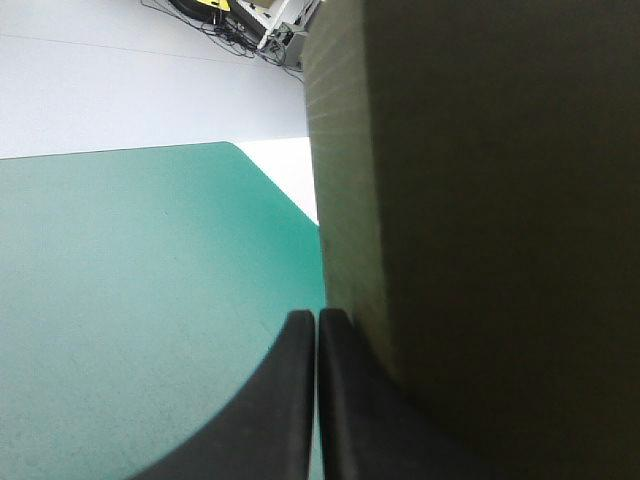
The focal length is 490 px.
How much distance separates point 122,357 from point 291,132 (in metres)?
3.171

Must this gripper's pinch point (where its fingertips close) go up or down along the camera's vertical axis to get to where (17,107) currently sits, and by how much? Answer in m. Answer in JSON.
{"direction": "up", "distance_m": 0.469}

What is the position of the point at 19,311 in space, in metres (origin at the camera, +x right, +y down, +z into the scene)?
(-0.287, 0.093, 0.484)

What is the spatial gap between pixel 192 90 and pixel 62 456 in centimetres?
295.3

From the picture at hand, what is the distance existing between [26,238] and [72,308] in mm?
104

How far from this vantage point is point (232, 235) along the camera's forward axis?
77.4 centimetres

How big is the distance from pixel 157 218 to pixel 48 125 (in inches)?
65.14

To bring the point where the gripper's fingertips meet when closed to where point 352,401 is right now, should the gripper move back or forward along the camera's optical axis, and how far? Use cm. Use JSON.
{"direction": "back", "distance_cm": 4.3}

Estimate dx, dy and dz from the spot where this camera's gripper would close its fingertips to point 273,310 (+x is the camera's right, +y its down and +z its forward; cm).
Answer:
(-6.2, 10.3, 57.7)

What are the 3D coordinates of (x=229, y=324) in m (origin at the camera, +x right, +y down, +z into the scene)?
(-0.110, 0.139, 0.629)

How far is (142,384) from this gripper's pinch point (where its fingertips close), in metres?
0.441

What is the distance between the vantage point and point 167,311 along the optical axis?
58.8cm

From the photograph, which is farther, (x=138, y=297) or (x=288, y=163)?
(x=288, y=163)

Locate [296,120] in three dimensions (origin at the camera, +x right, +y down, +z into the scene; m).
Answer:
(-0.152, -0.739, 3.839)

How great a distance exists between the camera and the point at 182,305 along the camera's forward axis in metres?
0.608

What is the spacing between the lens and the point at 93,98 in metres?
2.394

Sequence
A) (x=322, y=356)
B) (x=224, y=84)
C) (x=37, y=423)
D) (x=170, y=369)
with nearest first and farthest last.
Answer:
(x=322, y=356), (x=37, y=423), (x=170, y=369), (x=224, y=84)

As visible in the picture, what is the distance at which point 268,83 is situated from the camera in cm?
409.4

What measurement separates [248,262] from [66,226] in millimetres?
253

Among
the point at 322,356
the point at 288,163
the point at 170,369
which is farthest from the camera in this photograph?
the point at 288,163

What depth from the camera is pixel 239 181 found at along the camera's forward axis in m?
0.910

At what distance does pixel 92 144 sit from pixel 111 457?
1.932 metres

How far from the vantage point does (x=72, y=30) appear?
278.8 centimetres

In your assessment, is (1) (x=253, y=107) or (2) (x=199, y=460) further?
(1) (x=253, y=107)

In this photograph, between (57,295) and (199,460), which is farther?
(57,295)

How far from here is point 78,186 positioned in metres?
0.661

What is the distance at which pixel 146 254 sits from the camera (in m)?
0.638
